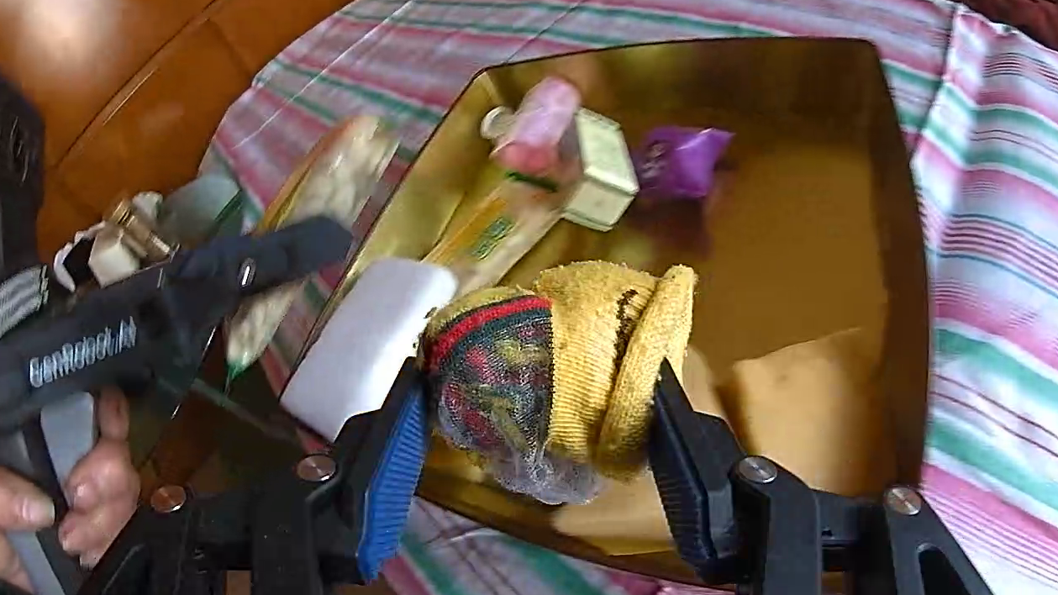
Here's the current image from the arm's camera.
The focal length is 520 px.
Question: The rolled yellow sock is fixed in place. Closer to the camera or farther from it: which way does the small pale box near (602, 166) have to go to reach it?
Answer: closer

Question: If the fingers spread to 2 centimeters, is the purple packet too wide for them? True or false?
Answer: true

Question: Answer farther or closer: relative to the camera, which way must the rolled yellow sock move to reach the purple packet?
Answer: farther

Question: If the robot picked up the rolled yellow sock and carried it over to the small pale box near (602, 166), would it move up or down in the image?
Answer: up

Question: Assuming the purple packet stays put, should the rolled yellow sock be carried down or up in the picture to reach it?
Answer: up

